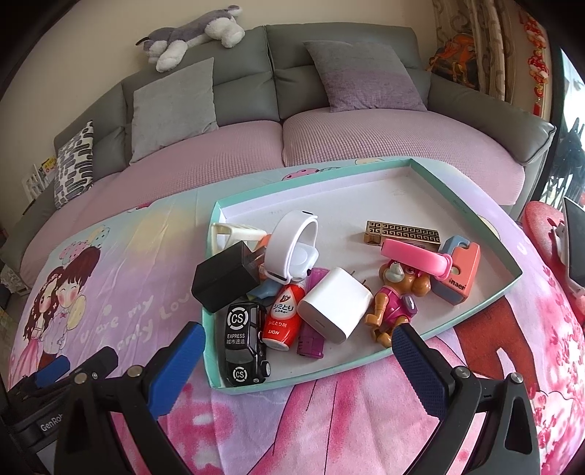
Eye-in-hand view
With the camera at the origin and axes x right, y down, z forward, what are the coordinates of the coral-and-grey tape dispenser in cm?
(14.3, 1.4, 16.0)

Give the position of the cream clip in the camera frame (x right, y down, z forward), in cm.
(-6.1, -2.1, 19.6)

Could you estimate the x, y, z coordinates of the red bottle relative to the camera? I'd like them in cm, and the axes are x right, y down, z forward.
(-0.8, 4.4, 16.7)

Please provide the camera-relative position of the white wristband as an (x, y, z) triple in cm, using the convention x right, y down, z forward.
(-0.2, -0.8, 16.1)

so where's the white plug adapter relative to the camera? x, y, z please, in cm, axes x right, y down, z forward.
(2.7, 3.2, 15.3)

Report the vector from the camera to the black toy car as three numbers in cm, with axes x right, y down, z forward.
(-3.8, 6.3, 15.0)

